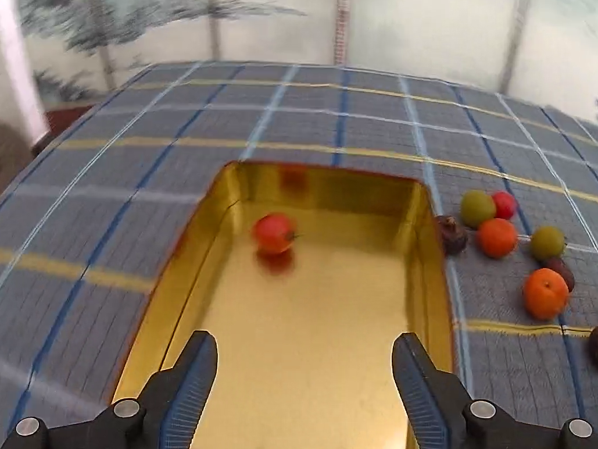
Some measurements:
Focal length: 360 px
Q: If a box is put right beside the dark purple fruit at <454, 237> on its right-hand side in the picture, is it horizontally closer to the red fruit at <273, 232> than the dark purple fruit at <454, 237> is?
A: no
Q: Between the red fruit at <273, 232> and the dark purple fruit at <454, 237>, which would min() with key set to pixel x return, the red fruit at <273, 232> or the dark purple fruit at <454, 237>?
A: the red fruit
